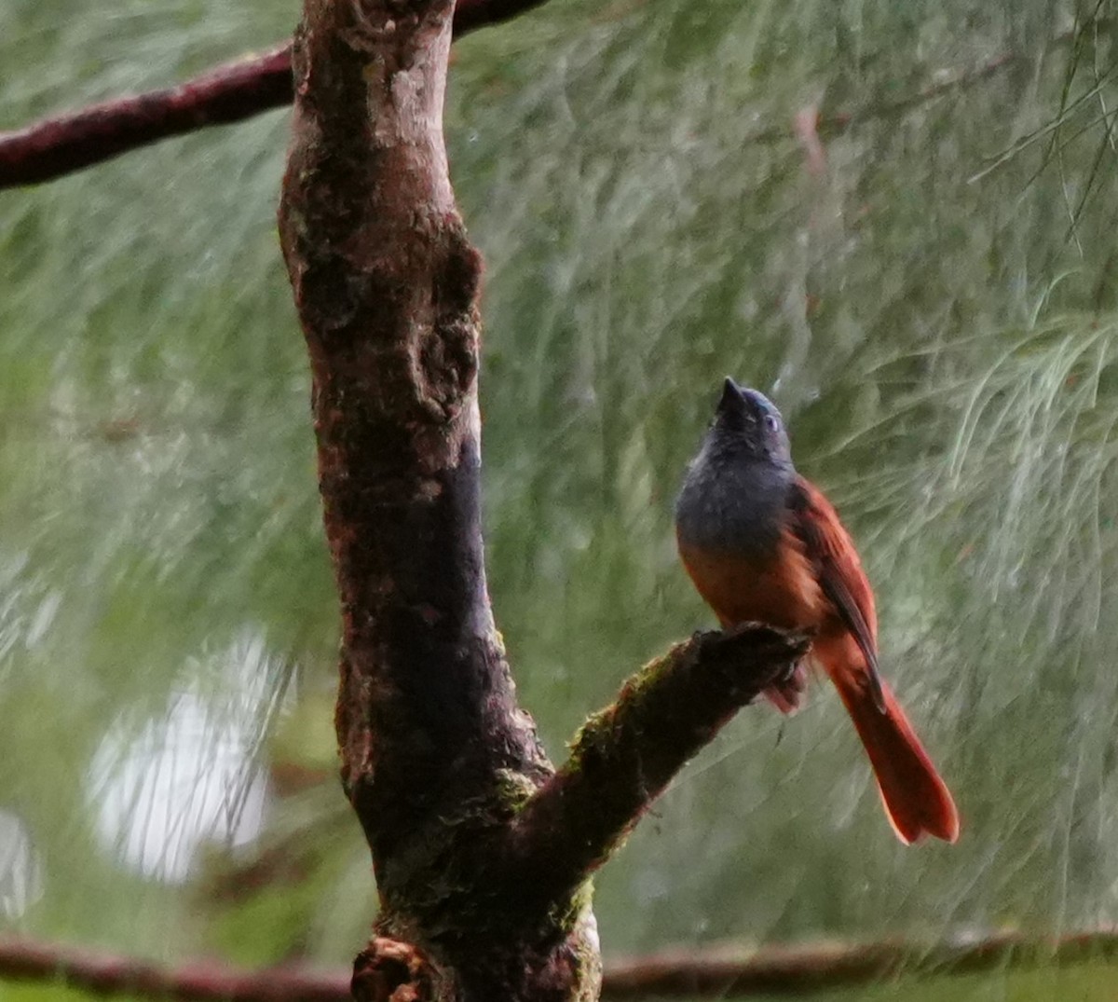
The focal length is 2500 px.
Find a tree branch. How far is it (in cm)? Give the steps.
Position in the image: (638, 753)
Edges: (513, 878), (764, 627)
Size in the image = √((764 − 513)² + (878 − 627)²) = 355 px
Physical size ≈ 9.5 cm
Depth = focal length × physical size / size in the image = 2500 × 9.5 / 355 = 66.9 cm
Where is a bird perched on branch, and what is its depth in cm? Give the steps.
Position in the image: (799, 589)
Edges: (712, 421), (950, 841)
Size in the image = √((950 − 712)² + (841 − 421)²) = 483 px
Physical size ≈ 16.9 cm
Depth = focal length × physical size / size in the image = 2500 × 16.9 / 483 = 87.5 cm
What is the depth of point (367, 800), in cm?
71.1
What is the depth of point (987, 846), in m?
0.830
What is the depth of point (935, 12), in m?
0.846
